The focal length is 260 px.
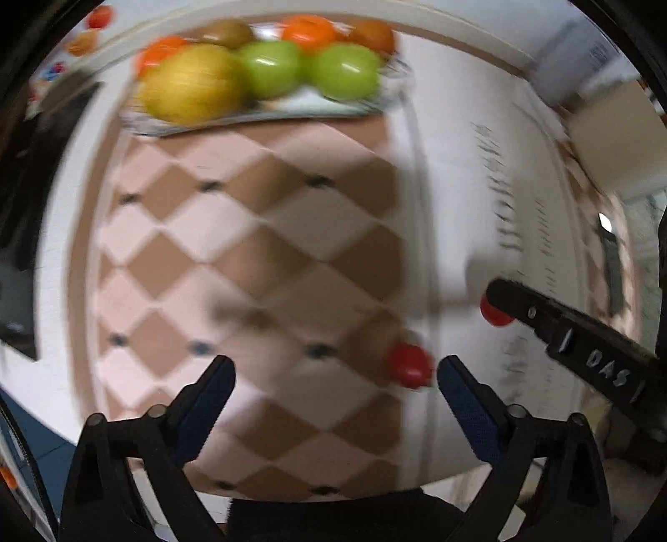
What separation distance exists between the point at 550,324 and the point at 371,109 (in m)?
0.19

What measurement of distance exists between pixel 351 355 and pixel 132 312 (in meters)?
0.17

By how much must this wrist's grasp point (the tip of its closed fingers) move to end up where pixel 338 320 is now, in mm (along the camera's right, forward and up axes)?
(2, 42, 9)

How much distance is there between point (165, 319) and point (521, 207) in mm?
337

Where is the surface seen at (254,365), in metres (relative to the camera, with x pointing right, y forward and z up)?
(-0.056, 0.164, -0.056)

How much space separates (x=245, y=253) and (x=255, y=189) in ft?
0.16

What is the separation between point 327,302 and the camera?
6.82 inches

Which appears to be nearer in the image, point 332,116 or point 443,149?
point 332,116

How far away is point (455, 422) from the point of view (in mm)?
175

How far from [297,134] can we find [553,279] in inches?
11.41

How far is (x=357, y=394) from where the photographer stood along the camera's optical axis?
169 mm

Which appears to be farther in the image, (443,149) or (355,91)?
(443,149)

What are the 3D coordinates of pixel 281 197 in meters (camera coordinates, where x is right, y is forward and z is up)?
(-0.040, 0.177, 0.063)

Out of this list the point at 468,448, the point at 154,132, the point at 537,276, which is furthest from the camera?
the point at 537,276

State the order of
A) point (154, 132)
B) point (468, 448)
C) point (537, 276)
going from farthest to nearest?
point (537, 276) → point (468, 448) → point (154, 132)

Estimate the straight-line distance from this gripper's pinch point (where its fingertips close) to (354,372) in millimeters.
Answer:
50

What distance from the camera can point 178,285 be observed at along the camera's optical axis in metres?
0.16

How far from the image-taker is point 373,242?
181mm

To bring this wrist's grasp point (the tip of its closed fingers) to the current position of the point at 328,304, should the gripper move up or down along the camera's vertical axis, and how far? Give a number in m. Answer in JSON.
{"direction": "up", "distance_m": 0.020}

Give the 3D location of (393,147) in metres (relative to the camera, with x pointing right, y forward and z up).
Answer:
(0.049, 0.191, 0.115)

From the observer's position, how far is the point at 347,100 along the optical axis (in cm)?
16.4

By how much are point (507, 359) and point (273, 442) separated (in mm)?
208

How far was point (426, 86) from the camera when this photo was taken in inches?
8.10

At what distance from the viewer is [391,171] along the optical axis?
0.617 feet

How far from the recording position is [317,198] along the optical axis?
0.18 m

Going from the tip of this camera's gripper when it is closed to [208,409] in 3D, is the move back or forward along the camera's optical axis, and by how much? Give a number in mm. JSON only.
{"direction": "back", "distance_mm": 49}

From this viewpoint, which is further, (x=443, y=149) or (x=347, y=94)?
(x=443, y=149)
